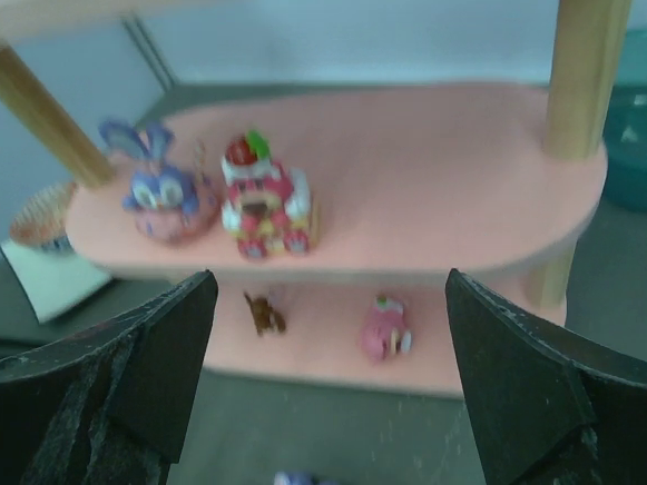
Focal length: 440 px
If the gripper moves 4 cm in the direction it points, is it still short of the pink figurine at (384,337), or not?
yes
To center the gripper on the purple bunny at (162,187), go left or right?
Left, as far as I can tell.
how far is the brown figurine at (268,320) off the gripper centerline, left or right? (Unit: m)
0.064 m left or so.
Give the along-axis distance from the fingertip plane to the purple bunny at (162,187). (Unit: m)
Around 0.102 m to go.
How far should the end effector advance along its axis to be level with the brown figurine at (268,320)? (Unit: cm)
About 11.0 cm.
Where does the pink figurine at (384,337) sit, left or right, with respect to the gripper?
Right, judging by the image.
